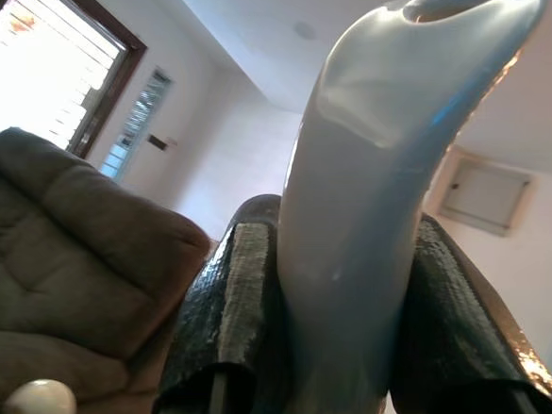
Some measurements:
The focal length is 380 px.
Point (326, 71) appears at a camera distance of 6 centimeters.
From the viewpoint of this photo, point (91, 351) is 87 centimeters away.
Between point (59, 359) and point (262, 257), the one more in the foreground is point (262, 257).
Point (262, 256) appears at a camera distance of 6 centimeters.
